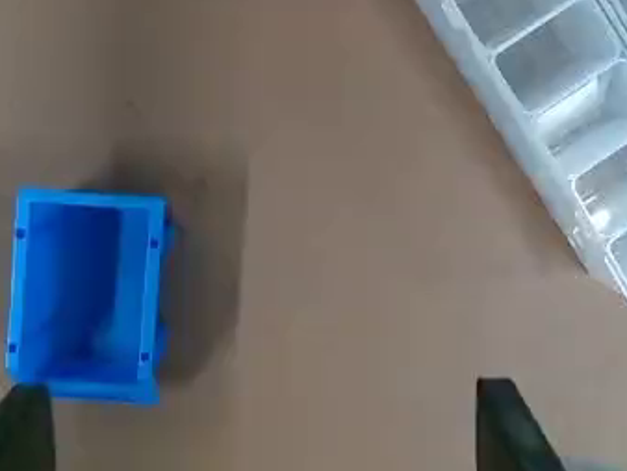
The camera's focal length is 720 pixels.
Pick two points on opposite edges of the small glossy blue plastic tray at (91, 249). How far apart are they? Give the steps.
Actual span ≈ 11.2 cm
Edges: (12, 290), (158, 301)
Span in the image = √((158 − 12)² + (301 − 290)²) = 146 px
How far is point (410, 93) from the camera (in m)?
0.628
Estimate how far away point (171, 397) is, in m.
0.627
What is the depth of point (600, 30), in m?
0.547
